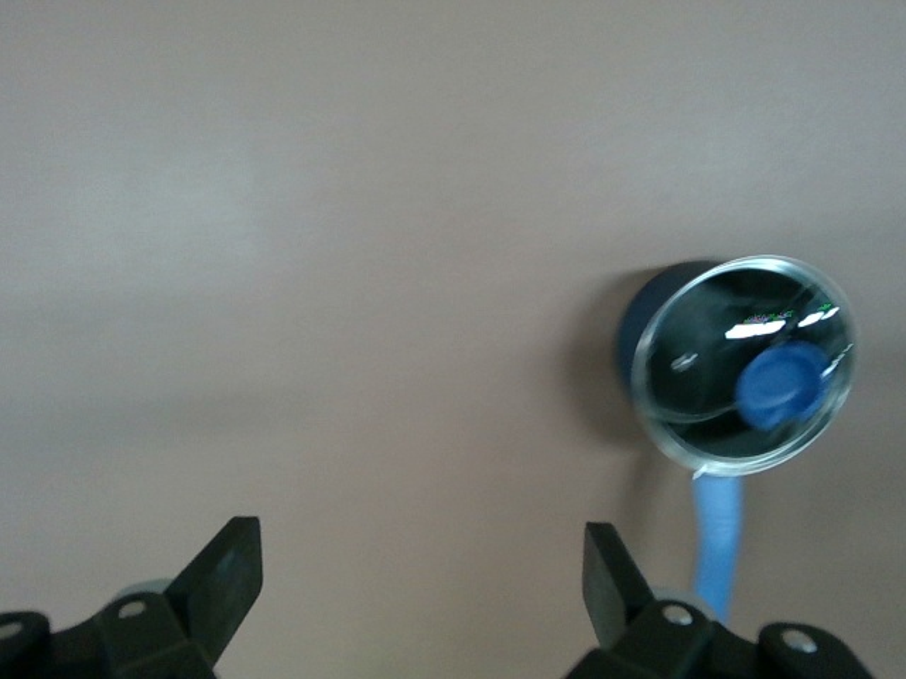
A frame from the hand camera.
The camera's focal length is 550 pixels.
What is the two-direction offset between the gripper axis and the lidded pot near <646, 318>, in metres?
0.159m to the right / 0.059m up
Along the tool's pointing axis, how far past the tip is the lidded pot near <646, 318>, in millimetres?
277mm
